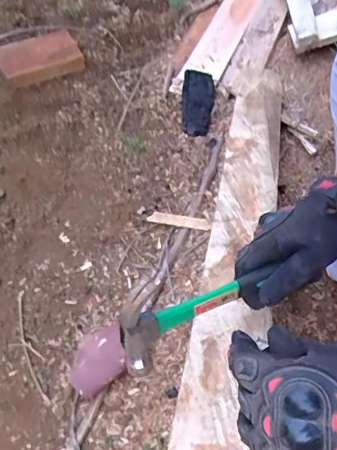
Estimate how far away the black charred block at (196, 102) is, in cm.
89.8
